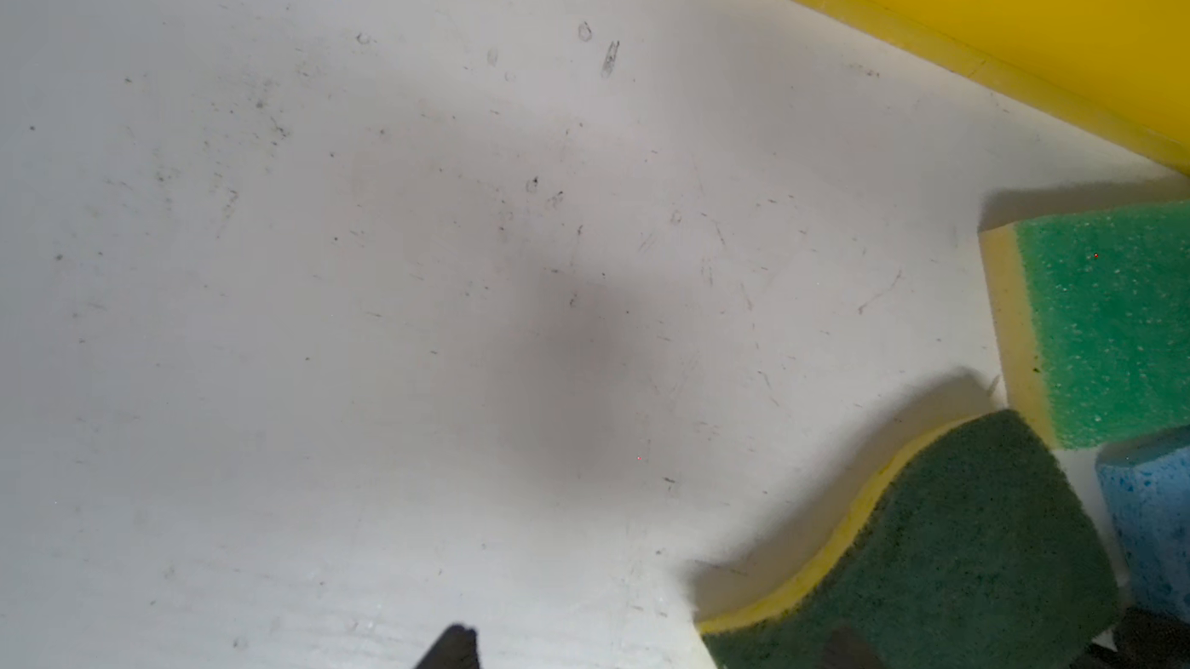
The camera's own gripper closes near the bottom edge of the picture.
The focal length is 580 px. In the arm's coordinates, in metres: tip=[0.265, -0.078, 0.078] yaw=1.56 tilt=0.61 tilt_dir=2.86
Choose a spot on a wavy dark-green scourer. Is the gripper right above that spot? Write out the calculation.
Wavy dark-green scourer: at (936, 576)
Going straight down, the gripper lands at: (593, 544)
Error right in the image ≈ 0.091 m
Error up in the image ≈ -0.007 m
Image right, in the arm's axes = (cos(yaw), sin(yaw)) = (cos(1.56), sin(1.56)) = (0.011, 1.000)
Image up, in the arm's axes = (-sin(yaw), cos(yaw)) = (-1.000, 0.011)
Move = error right × image right + error up × image up = 0.091 × (0.011, 1.000) + (-0.007) × (-1.000, 0.011) = (0.008, 0.091) m
Goal = tip + move = (0.265, -0.078) + (0.008, 0.091) = (0.273, 0.013) m
Distance to move = √(0.008² + 0.091²) = 0.091 m
Lined up (within 0.02 m)? 0.091 ≥ 0.02, so no
